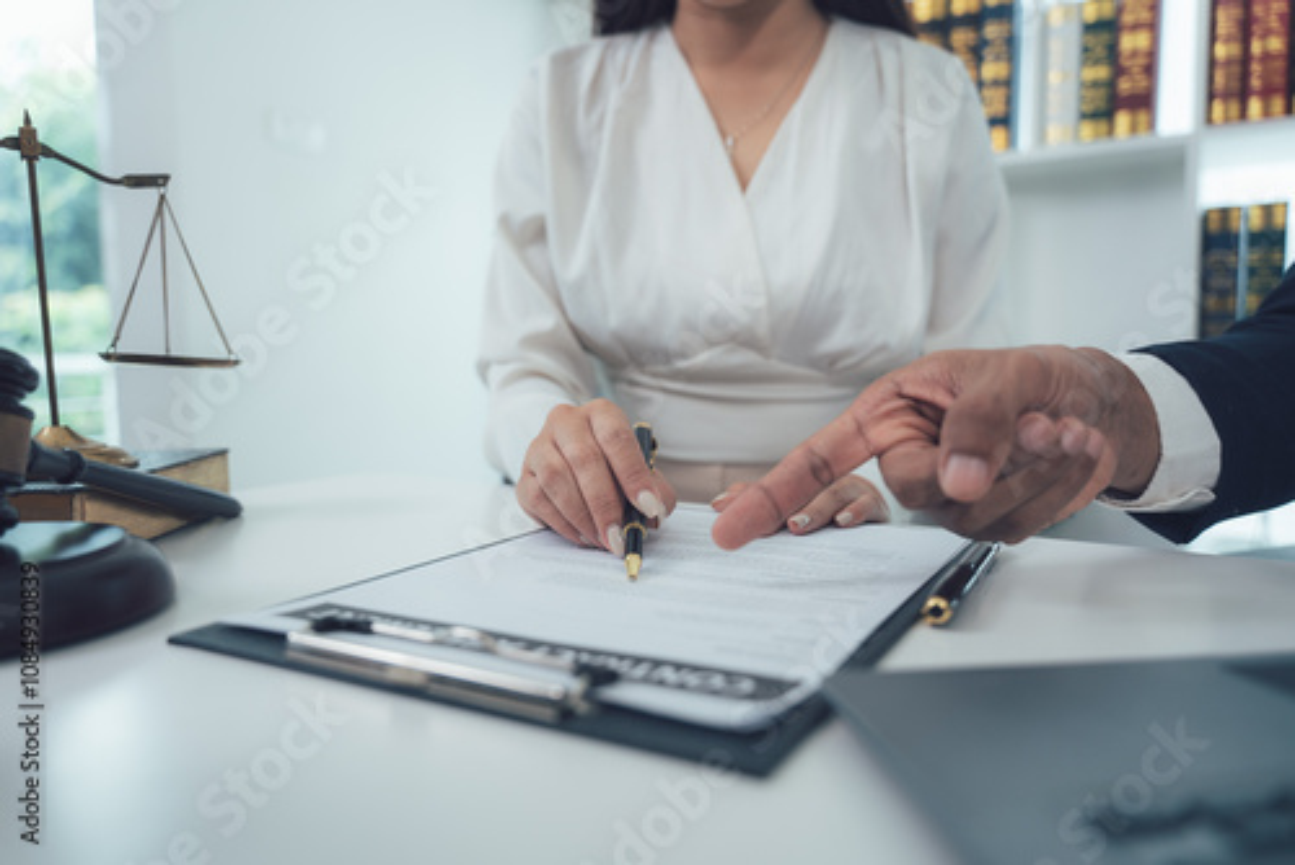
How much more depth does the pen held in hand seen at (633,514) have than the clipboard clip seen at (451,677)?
roughly 19.0 centimeters
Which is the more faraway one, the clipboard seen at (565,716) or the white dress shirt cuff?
the white dress shirt cuff
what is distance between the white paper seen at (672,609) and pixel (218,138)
roughly 107.6 centimeters
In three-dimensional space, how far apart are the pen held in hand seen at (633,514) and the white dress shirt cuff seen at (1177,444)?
roughly 28.6 centimeters
